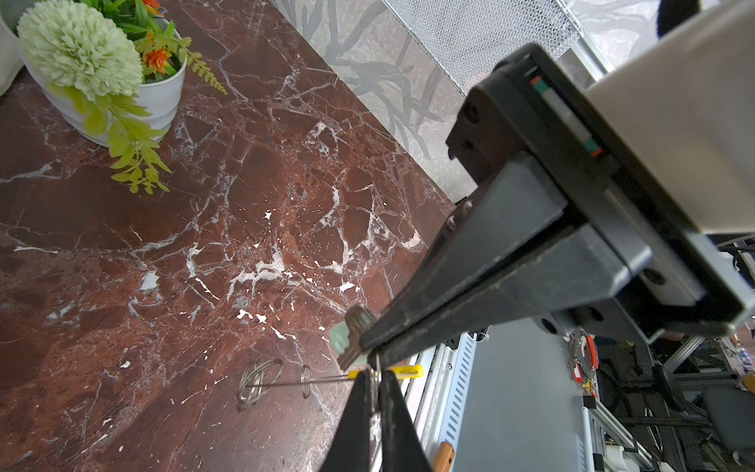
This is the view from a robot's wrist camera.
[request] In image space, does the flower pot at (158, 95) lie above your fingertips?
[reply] Yes.
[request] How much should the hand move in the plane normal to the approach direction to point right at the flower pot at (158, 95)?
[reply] 22.3 centimeters to the left; 8.5 centimeters up.
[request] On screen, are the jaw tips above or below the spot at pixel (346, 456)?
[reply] Above.
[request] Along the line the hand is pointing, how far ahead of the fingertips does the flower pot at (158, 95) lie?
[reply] 24.8 centimeters.
